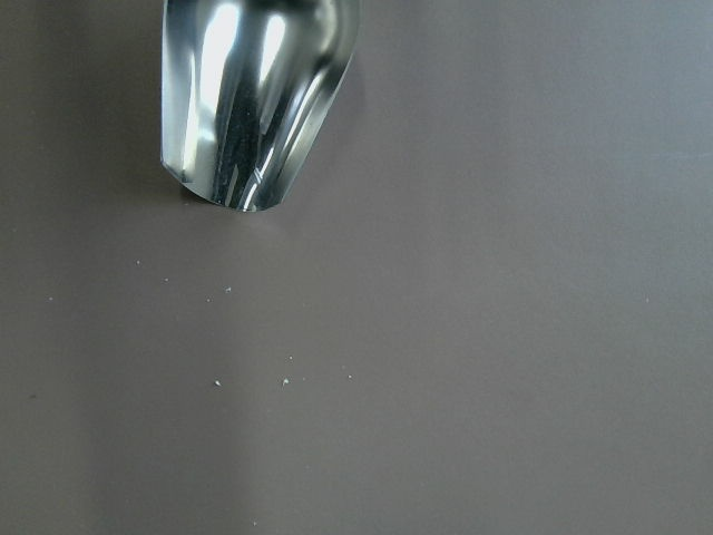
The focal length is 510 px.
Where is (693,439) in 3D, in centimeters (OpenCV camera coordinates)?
(20.6, 10.7, 31.4)

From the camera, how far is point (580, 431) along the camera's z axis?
0.311 m

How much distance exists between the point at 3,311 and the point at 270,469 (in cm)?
17.8

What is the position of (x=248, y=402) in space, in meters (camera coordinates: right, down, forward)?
(-0.064, 0.080, 0.302)

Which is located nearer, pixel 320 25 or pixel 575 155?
pixel 320 25

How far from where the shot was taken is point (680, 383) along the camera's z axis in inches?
12.29

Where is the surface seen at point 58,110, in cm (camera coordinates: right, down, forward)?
(-16.9, -8.7, 29.0)

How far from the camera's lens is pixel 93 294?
0.295m

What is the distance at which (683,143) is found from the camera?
11.99 inches

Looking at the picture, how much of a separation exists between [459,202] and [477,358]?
0.305ft

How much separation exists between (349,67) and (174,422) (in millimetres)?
230

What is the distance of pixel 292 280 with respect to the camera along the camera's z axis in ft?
0.983

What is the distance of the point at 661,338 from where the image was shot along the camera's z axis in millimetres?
310

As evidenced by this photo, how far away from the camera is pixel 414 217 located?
0.300 metres

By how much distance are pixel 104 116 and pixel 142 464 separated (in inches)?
7.94

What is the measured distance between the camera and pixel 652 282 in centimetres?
30.8

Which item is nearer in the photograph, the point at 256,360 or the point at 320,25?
the point at 320,25

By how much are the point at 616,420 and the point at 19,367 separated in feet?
1.161

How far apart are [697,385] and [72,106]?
1.321 ft

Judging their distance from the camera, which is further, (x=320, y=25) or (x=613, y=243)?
(x=613, y=243)

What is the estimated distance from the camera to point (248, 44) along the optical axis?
0.268 meters
